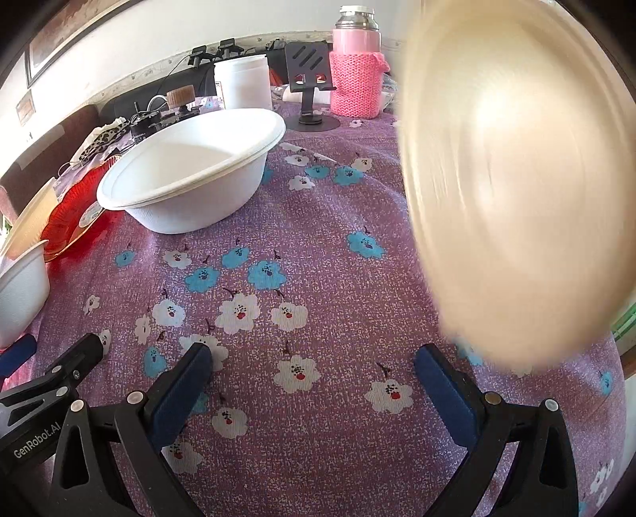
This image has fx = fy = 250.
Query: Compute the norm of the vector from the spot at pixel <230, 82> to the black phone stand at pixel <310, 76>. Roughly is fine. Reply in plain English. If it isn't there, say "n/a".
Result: Between the spot at pixel <230, 82> and the black phone stand at pixel <310, 76>, the distance is 12cm.
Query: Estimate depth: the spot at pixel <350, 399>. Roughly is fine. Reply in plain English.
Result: In camera coordinates, the spot at pixel <350, 399> has a depth of 10cm.
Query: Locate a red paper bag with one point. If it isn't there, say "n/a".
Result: n/a
